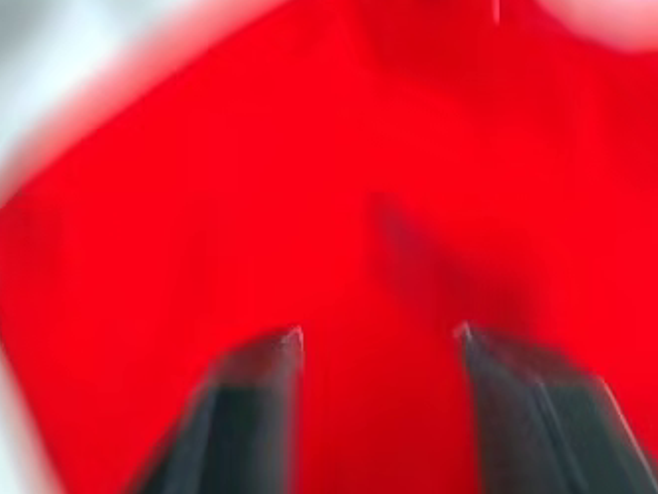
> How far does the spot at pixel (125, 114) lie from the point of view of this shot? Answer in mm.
about 280 mm
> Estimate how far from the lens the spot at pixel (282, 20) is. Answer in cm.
about 28.2 cm
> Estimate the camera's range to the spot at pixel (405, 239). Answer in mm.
about 191 mm
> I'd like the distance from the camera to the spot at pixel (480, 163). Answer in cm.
about 19.8 cm
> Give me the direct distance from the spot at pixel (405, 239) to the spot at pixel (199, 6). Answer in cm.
about 18.2 cm
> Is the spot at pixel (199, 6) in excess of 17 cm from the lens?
yes
